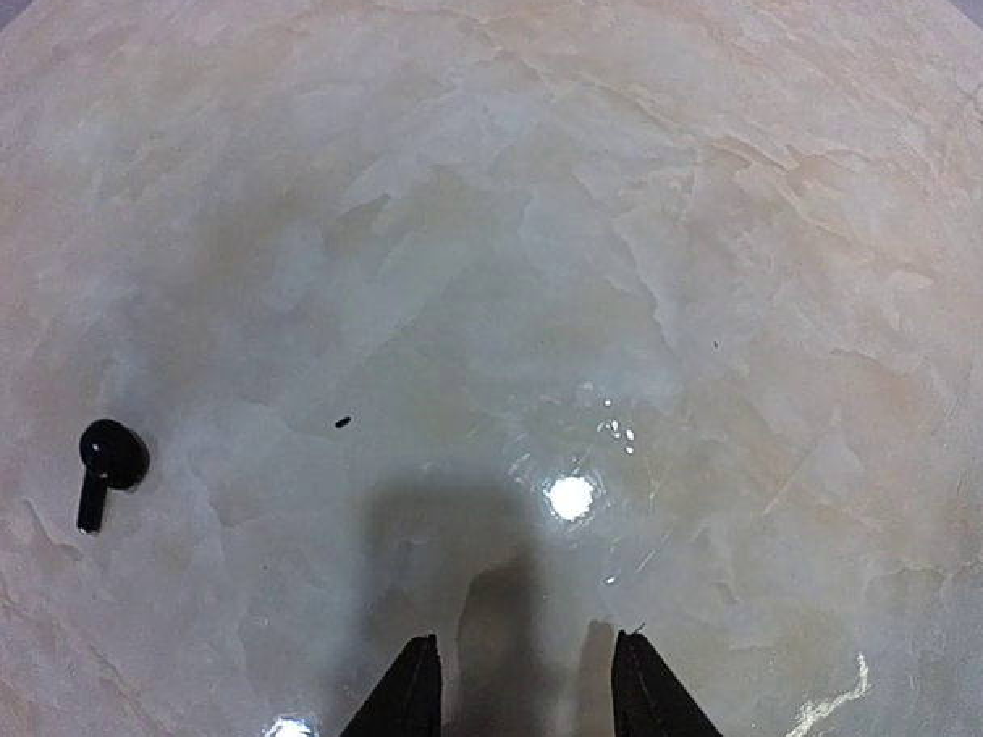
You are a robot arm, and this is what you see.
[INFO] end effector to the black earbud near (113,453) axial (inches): 1.1
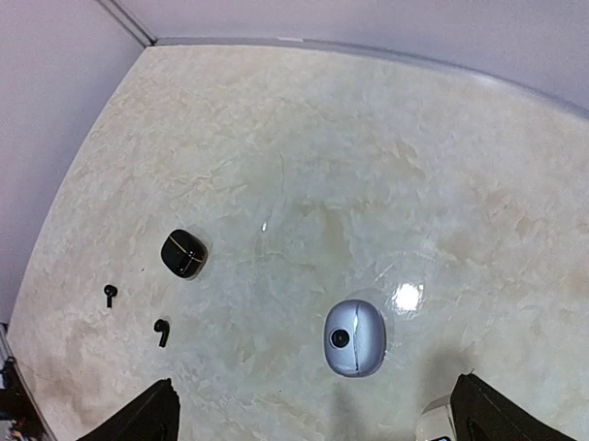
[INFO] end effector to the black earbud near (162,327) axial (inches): 7.7
